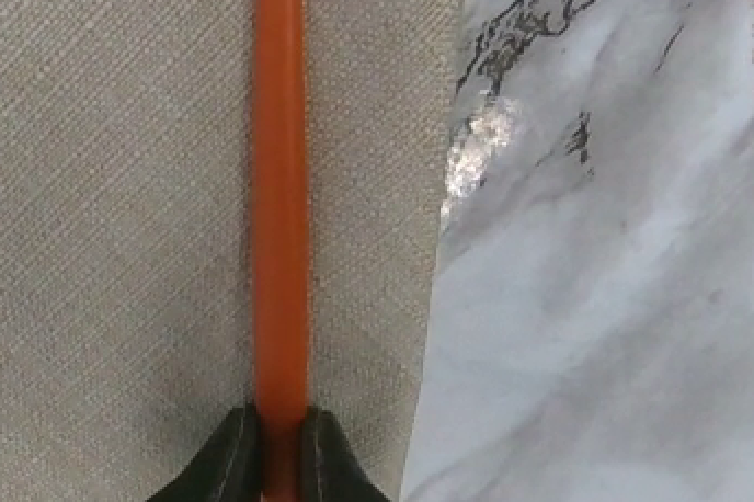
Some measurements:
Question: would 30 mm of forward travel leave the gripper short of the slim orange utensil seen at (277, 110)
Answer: no

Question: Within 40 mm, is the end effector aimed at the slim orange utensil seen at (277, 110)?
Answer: no

